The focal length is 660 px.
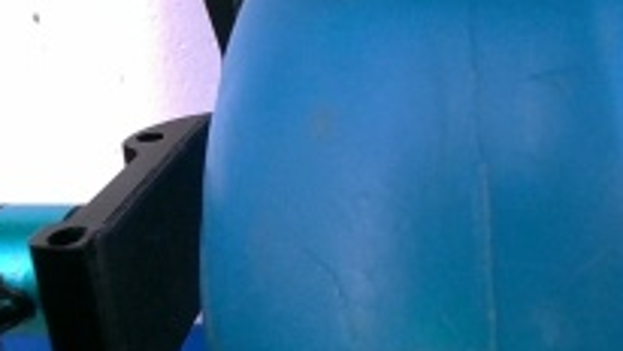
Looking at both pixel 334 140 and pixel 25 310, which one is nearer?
pixel 334 140

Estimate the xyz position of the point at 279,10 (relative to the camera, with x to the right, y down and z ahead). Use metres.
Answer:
(-0.003, -0.017, 0.069)

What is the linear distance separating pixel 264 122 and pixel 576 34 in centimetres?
3.1

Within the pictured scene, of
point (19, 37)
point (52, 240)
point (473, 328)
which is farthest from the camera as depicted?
point (19, 37)

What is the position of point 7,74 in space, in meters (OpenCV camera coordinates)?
(-0.132, -0.045, 0.307)

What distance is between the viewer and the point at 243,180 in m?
0.065

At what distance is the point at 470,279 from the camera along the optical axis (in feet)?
0.188

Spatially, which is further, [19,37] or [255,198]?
[19,37]

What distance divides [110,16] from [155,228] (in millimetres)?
224

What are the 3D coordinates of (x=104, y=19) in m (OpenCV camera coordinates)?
(-0.088, -0.067, 0.292)

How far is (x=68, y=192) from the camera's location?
326mm

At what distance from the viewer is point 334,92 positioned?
62 mm

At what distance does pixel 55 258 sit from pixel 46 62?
250mm

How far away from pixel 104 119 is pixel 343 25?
0.868ft

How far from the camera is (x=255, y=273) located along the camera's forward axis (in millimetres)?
63

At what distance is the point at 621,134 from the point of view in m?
0.057

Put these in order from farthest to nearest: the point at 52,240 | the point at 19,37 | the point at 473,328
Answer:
the point at 19,37 → the point at 52,240 → the point at 473,328

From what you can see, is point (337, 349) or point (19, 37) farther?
point (19, 37)

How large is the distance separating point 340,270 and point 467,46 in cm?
2.4

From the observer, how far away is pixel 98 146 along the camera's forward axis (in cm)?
31.5

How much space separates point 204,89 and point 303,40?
0.789ft

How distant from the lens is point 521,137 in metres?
0.058

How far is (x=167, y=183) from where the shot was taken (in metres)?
0.094
